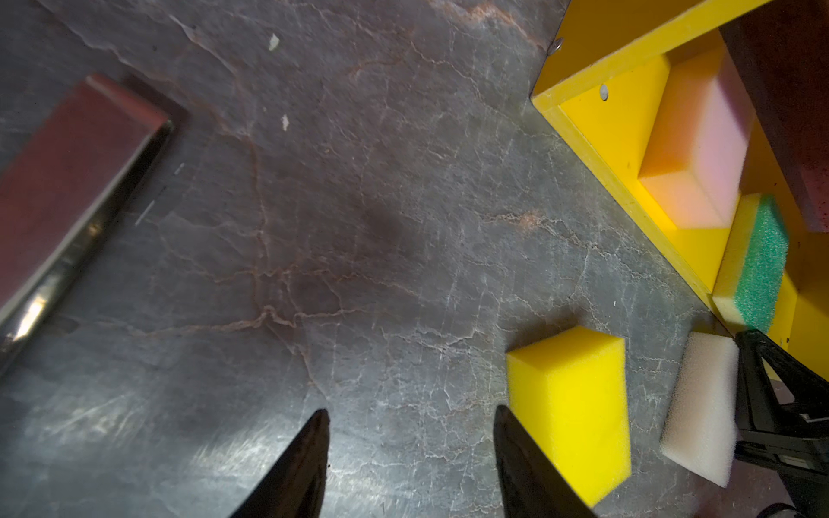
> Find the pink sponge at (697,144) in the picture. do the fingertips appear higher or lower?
Lower.
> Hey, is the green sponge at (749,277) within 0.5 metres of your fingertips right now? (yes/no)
Yes.
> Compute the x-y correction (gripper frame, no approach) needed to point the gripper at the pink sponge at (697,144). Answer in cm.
19.1 centimetres right / 6.4 centimetres up.
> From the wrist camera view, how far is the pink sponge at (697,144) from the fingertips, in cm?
24.4 centimetres.
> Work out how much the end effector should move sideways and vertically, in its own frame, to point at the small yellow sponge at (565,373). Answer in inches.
3.3 inches right / 1.3 inches down.
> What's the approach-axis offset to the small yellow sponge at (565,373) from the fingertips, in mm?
50 millimetres.
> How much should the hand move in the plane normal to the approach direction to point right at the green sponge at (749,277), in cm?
30.6 centimetres right / 4.5 centimetres down.
